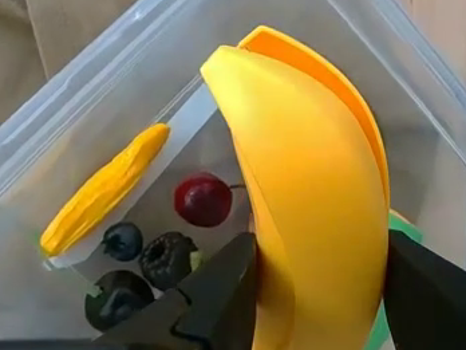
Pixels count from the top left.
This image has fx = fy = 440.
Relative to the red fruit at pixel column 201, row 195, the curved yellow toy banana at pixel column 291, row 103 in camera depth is closer.
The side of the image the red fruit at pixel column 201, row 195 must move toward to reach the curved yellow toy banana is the right.
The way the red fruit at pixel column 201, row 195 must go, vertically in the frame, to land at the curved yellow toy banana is up.
